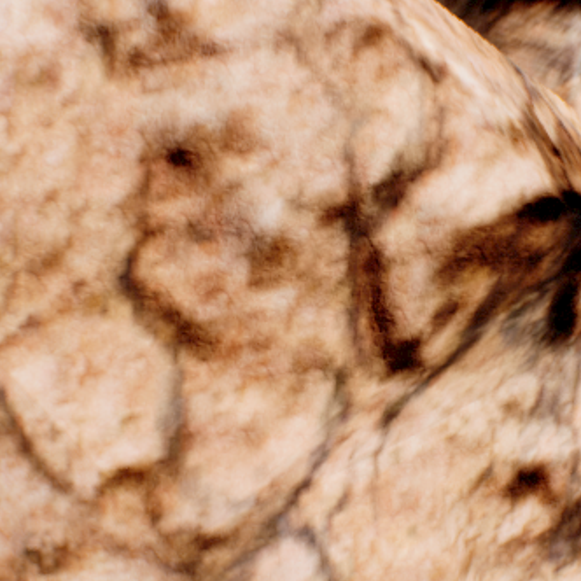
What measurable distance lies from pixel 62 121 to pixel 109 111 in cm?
27

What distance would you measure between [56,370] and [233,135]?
1811 millimetres

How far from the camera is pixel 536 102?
14.1 feet

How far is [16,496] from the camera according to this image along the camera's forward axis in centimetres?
403

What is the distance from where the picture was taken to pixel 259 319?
362 cm

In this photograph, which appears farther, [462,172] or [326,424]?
[326,424]

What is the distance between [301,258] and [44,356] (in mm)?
1683

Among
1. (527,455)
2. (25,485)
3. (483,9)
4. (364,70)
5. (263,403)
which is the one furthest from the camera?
(483,9)

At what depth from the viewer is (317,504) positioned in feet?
13.4

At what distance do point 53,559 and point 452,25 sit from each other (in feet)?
15.4

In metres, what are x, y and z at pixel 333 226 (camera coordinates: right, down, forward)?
(0.29, -0.40, 3.50)

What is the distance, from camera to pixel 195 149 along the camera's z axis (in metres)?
3.43

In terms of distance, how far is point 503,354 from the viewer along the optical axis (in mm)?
4084

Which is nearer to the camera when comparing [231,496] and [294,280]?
[294,280]

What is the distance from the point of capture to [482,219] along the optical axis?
3.48 m

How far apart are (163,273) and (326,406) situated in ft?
4.41

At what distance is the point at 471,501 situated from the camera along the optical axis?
14.7 feet

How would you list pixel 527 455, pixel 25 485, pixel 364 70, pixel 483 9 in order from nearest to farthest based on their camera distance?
1. pixel 364 70
2. pixel 25 485
3. pixel 527 455
4. pixel 483 9

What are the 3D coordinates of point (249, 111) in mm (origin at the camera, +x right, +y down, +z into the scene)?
(-226, -1079, 3389)

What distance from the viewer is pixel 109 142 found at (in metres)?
3.43

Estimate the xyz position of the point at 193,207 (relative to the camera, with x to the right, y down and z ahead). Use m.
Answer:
(-0.56, -0.51, 3.49)

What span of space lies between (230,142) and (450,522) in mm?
3365

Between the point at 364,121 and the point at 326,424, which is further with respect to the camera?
the point at 326,424
